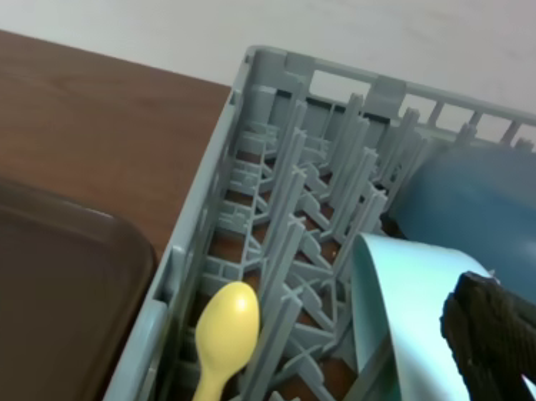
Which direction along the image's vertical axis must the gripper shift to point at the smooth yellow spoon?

down

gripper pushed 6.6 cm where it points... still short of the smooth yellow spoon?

yes

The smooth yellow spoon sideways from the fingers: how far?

0.7 cm to the right

